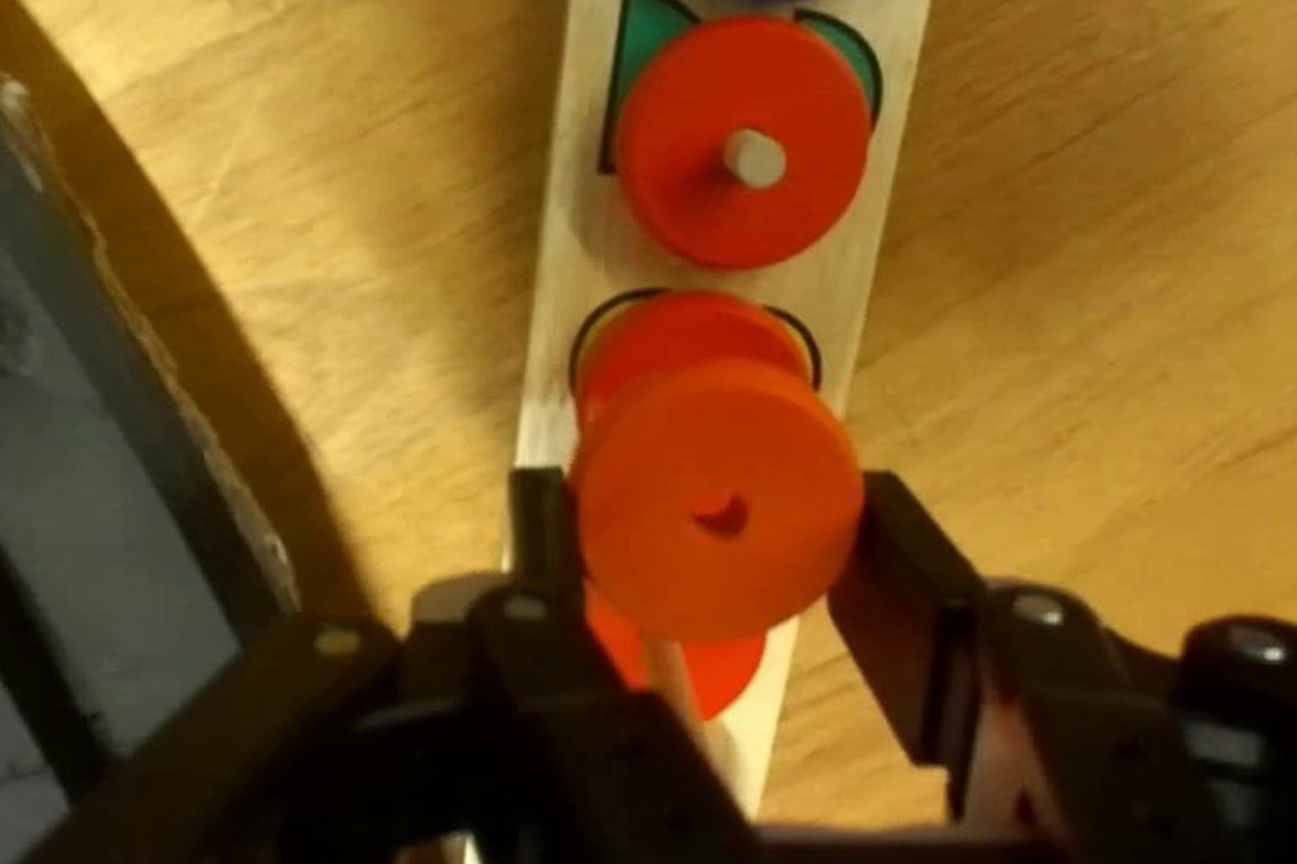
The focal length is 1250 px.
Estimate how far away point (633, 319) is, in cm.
19.2
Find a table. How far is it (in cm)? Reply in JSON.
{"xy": [1093, 280], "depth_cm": 21.6}
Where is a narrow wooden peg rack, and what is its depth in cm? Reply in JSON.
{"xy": [580, 236], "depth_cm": 19.7}
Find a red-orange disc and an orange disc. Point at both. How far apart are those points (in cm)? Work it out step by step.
Red-orange disc: at (697, 218), depth ≈ 18.5 cm
Orange disc: at (718, 450), depth ≈ 15.6 cm
Offset in the image plane ≈ 3.3 cm
Depth offset = 18.5 − 15.6 = 2.9 cm
Total distance = √(offset in the image plane² + depth offset²) = √(3.3² + 2.9²) = 4.4 cm
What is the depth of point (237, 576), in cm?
18.7
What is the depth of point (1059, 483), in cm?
22.9
